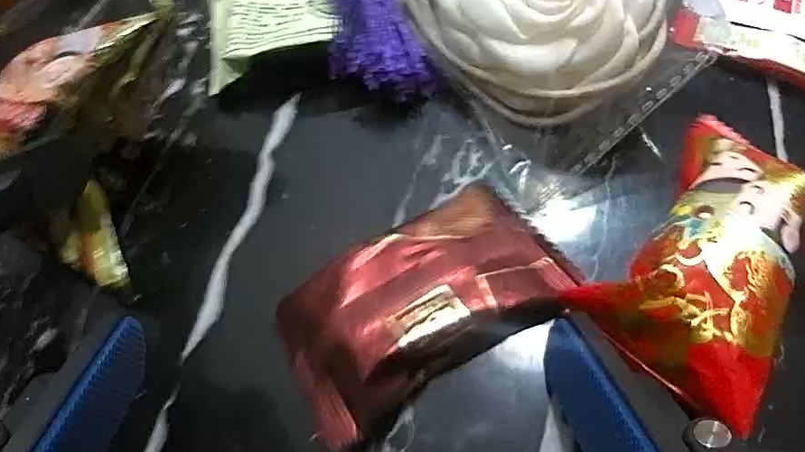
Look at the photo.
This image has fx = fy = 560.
Q: Put a dot at the midpoint of the dark red snack sachet at [413, 302] and the small red packet at [699, 307]: is the dark red snack sachet at [413, 302] to the dot's right or left?
A: Left
Q: From the camera's view, does putting your hand on the left side of the dark red snack sachet at [413, 302] and pushing move the dark red snack sachet at [413, 302] toward the small red packet at [699, 307]?
A: Yes
